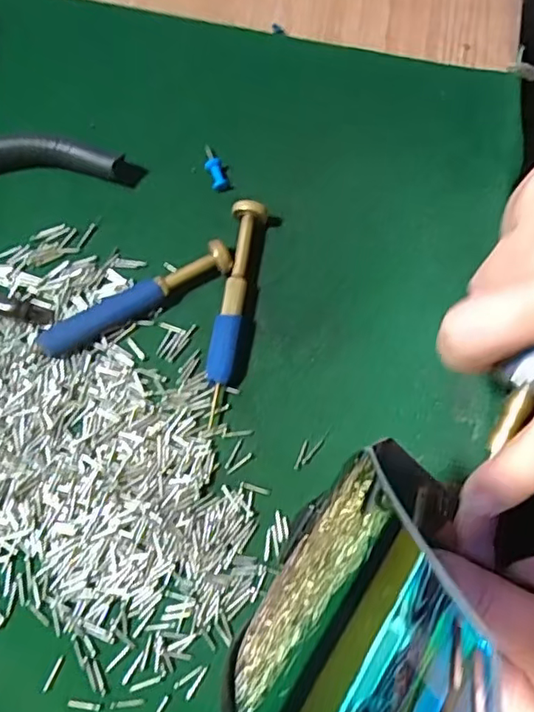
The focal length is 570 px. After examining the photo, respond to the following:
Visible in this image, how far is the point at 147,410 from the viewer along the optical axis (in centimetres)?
23.4

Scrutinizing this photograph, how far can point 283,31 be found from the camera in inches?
11.12

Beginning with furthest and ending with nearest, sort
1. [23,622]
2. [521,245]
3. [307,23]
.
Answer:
1. [307,23]
2. [23,622]
3. [521,245]

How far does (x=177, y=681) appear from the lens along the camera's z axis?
210 mm

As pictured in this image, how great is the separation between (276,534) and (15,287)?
0.498 feet

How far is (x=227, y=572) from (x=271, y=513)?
28mm

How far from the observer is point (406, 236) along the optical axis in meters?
0.257

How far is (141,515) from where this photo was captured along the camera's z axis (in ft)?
0.731

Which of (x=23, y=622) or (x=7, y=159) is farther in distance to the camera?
(x=7, y=159)

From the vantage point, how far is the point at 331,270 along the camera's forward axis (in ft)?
0.827

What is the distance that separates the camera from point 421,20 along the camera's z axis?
29.3cm

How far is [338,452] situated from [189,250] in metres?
0.109

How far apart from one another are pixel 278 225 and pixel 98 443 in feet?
0.403

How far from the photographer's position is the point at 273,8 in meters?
0.287

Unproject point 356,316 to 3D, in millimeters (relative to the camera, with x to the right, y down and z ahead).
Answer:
(39, -17, 245)

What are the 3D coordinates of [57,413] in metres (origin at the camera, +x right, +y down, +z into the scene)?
(-0.086, 0.023, 0.232)

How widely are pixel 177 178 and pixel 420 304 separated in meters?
0.124

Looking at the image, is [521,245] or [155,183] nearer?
[521,245]

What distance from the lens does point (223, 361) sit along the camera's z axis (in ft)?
0.763

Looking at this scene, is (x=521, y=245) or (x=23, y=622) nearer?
(x=521, y=245)

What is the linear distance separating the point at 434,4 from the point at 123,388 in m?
0.252

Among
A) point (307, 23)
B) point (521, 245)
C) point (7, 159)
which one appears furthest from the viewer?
point (307, 23)

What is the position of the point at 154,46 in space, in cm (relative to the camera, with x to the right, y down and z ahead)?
(-5.6, -15.5, 28.5)
